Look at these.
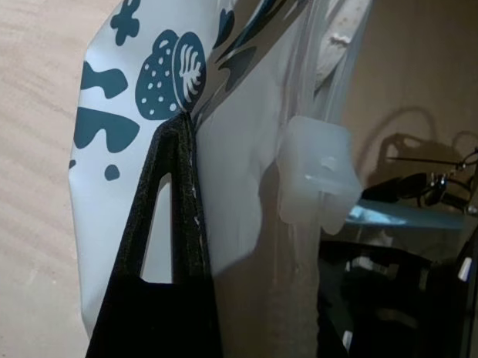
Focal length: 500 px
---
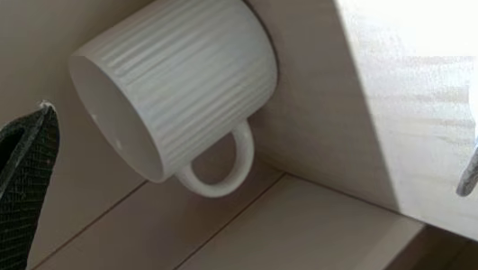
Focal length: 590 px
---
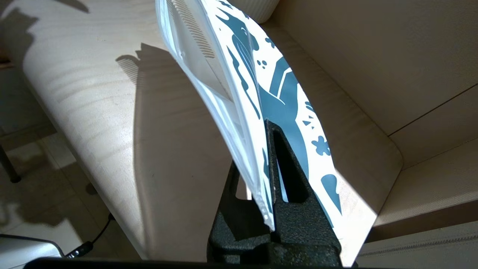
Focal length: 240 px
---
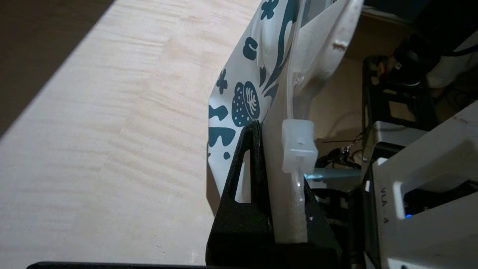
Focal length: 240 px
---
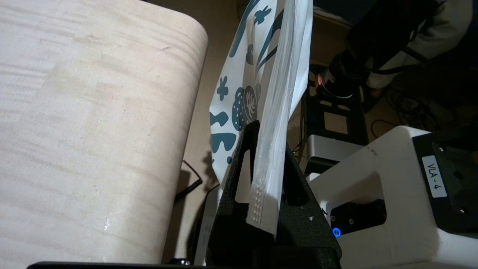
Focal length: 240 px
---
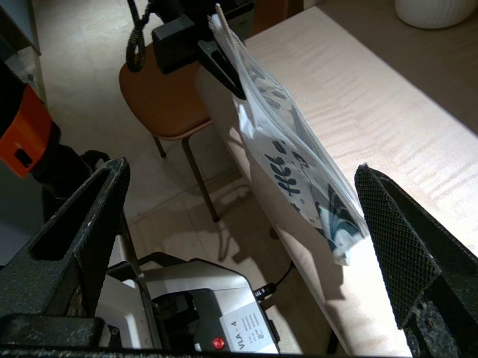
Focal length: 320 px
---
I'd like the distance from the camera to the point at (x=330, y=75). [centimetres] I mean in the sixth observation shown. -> 41.3
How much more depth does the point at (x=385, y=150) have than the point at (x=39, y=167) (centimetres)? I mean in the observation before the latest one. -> 9.6
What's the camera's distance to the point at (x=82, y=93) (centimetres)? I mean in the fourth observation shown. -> 22.0
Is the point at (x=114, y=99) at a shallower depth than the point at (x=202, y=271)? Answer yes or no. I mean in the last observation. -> No
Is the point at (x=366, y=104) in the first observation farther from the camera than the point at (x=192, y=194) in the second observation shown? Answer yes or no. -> Yes
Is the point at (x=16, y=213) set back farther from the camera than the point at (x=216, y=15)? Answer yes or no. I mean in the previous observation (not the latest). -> No
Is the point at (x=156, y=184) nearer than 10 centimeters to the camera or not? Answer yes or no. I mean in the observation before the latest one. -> No
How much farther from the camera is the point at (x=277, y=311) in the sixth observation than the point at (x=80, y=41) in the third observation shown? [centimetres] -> 82.8
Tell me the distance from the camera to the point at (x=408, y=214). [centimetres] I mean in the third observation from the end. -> 42.4
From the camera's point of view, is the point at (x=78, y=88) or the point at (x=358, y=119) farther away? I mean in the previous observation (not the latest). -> point at (x=358, y=119)
